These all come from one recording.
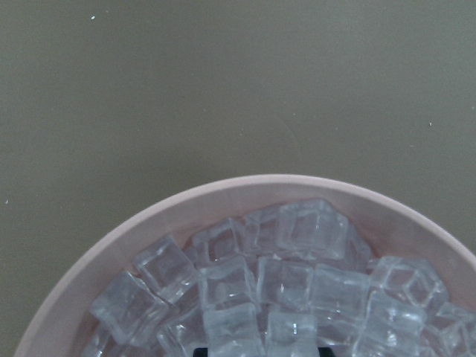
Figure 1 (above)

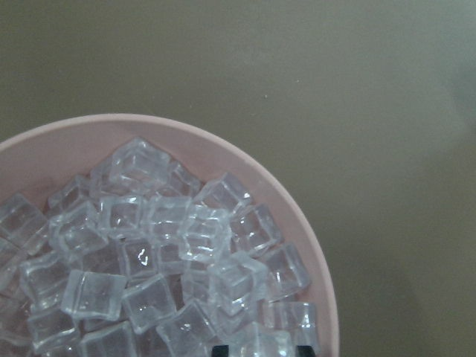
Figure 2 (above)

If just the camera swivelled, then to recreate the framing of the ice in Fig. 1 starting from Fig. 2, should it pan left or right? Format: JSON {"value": "left"}
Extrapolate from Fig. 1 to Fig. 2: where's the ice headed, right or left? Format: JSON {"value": "left"}
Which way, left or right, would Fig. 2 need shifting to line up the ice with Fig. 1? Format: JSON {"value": "right"}
